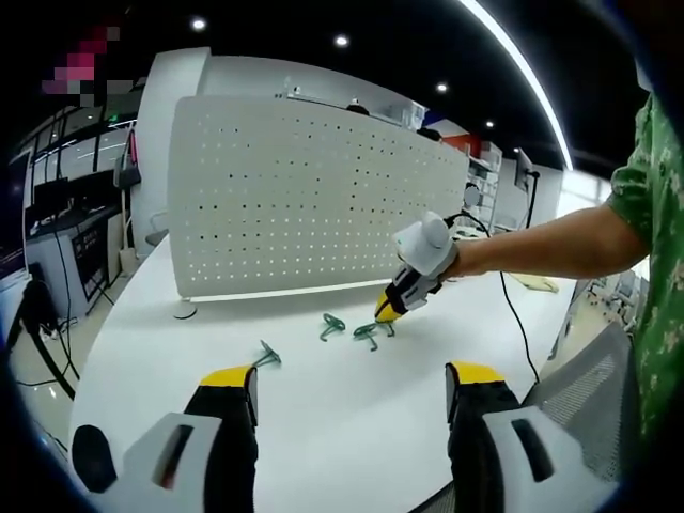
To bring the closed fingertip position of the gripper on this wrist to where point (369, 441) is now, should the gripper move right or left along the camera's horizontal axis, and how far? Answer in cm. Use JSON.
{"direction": "right", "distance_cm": 2.5}

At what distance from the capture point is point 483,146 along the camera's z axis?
397.2 centimetres

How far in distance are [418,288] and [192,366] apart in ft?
1.127

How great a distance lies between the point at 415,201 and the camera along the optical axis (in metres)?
0.510

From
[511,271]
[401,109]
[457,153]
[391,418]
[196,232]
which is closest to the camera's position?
[391,418]

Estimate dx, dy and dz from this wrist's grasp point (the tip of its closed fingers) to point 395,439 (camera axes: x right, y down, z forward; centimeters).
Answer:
(5.5, 14.2, 5.9)

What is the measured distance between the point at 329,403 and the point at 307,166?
0.366 meters

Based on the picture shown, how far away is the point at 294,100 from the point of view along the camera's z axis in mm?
308

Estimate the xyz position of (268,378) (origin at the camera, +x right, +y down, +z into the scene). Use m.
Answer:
(-0.099, 0.148, 0.245)

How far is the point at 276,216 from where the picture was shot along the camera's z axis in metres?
0.379

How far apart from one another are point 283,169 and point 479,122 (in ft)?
15.437

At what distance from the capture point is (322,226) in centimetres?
42.8

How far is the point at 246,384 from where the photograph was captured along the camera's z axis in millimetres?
84

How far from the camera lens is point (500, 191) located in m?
4.297

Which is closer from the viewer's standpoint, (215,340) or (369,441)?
(369,441)

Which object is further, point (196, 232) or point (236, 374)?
point (196, 232)

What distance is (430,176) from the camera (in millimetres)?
503

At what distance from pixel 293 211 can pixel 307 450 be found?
363mm

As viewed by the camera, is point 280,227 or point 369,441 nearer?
point 369,441

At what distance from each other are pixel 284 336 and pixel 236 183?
0.851 feet

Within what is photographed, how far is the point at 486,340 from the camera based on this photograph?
14.32 inches

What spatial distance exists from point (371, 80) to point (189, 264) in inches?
141.18

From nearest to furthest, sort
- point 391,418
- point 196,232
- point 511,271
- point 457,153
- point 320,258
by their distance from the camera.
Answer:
point 391,418
point 511,271
point 196,232
point 320,258
point 457,153

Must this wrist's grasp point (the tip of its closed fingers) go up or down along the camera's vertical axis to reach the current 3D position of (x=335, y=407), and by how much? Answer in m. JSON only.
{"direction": "down", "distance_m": 0.118}

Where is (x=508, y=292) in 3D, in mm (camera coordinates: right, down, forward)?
(521, 99, 595)

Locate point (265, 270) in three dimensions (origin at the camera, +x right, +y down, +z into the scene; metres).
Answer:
(-0.155, 0.017, 0.408)

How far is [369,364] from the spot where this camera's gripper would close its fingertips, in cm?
19.9
